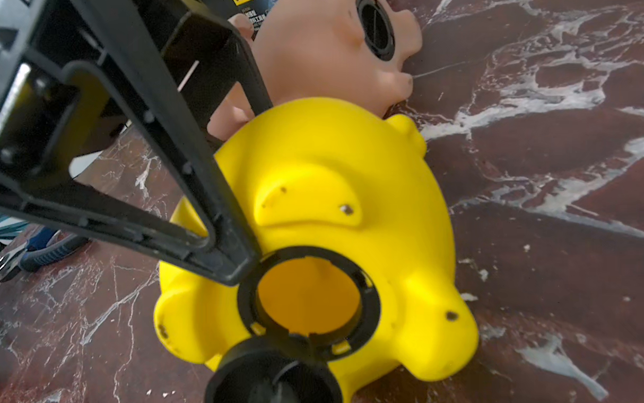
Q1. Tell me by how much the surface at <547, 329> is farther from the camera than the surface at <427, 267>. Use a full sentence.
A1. Depth-wise, the surface at <547, 329> exceeds the surface at <427, 267> by 1.9 inches.

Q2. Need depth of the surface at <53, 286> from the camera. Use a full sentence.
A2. From the look of it, the surface at <53, 286> is 14.2 inches from the camera.

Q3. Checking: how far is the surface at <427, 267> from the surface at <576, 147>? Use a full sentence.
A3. Measured point to point, the surface at <427, 267> and the surface at <576, 147> are 5.5 inches apart.

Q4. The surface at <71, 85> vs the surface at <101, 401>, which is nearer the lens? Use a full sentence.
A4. Of the two, the surface at <71, 85> and the surface at <101, 401>, the one nearest the camera is the surface at <71, 85>.

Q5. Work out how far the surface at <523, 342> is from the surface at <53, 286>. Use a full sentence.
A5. As the crow flies, the surface at <523, 342> to the surface at <53, 286> is 16.9 inches.

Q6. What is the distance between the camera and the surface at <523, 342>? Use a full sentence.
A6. The z-distance from the camera to the surface at <523, 342> is 6.1 inches.

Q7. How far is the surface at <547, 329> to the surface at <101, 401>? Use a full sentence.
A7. Measured in 3D, the distance from the surface at <547, 329> to the surface at <101, 401> is 10.3 inches.

